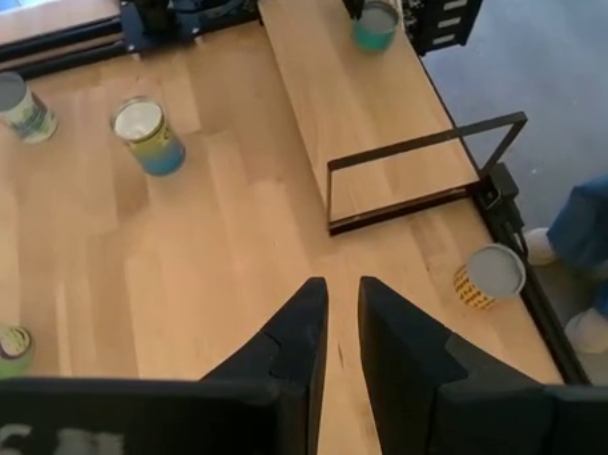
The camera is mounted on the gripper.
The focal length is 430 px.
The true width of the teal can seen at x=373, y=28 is 0.053 m.
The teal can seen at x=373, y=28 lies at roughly 0.604 m from the camera.
